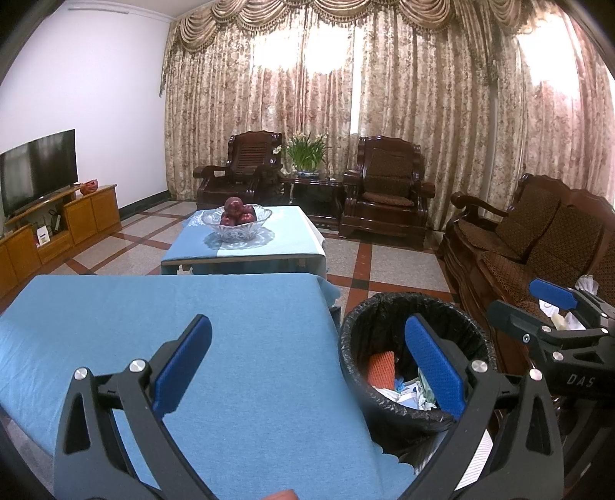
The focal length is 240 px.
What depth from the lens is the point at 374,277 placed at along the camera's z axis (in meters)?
1.60

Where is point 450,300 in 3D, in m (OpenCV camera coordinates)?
(0.928, 0.319, 1.337)

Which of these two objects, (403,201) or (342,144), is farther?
(342,144)

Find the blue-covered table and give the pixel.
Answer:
[192,308]

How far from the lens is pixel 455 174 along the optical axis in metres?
2.32

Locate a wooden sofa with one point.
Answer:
[538,239]

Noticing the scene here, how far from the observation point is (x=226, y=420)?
274mm

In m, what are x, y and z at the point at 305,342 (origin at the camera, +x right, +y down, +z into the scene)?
(-0.008, 0.176, 0.439)

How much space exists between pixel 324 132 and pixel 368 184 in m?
0.82

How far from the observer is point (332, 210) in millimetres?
2338

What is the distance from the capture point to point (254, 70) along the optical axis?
2.39 m

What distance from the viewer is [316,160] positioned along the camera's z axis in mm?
2221

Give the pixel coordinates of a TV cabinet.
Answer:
(58, 227)

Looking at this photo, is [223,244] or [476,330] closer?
[476,330]

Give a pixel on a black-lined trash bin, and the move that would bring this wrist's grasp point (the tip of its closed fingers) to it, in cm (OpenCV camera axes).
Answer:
[384, 308], offset (17.5, 9.5, 38.9)

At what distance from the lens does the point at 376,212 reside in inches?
79.48

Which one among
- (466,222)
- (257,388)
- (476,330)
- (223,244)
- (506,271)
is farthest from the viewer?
(466,222)

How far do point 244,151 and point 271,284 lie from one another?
102.33 inches

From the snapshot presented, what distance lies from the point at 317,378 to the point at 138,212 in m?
3.77

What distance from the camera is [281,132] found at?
2656 millimetres

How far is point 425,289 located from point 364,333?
1174 mm
